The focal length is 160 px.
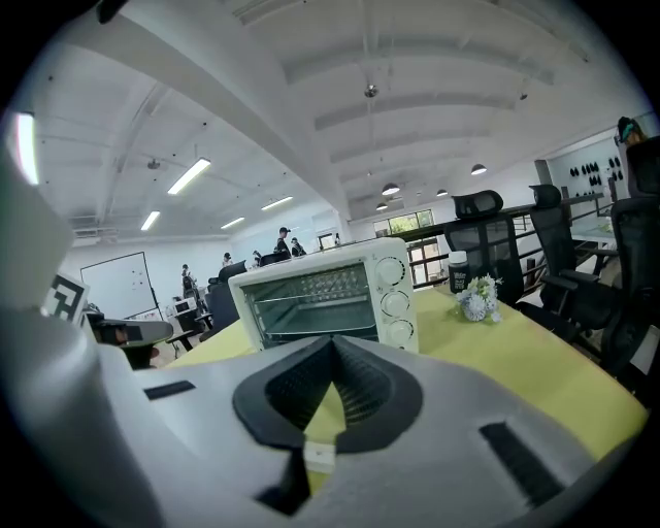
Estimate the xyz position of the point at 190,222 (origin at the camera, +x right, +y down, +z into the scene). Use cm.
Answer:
(-474.1, -129.7, 414.1)

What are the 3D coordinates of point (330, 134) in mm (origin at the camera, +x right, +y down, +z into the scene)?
(-17, -2774, 2897)

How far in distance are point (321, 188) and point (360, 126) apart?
173.9 centimetres

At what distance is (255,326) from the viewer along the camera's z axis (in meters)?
0.383

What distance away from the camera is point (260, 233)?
564.9 cm

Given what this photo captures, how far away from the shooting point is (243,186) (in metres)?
3.878

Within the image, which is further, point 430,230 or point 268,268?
point 430,230

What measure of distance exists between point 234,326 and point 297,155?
1.812 metres

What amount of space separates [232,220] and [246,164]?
2780mm

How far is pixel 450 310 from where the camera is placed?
1.372 ft

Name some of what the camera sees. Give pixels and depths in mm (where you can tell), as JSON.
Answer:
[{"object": "toaster oven", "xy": [330, 299], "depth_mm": 577}, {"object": "wire rack", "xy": [315, 314]}]

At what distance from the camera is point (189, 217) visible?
3999 millimetres

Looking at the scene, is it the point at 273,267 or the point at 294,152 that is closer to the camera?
the point at 273,267

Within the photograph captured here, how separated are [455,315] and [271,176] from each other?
4.769 m

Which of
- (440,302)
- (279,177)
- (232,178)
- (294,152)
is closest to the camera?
(440,302)

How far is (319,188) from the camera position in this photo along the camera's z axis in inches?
110.06

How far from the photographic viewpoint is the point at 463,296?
1.194 feet

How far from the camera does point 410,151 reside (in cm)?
355.7
